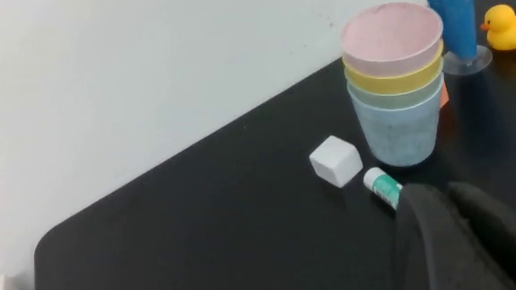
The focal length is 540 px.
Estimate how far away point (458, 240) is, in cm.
8.9
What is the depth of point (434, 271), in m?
0.08
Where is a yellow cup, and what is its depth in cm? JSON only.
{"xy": [413, 81], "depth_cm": 43.2}
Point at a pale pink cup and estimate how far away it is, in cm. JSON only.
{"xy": [391, 39], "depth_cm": 44.4}
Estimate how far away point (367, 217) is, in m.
0.48
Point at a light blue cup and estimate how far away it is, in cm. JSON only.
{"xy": [401, 135], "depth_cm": 48.5}
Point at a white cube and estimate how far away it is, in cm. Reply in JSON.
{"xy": [335, 160], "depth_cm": 51.9}
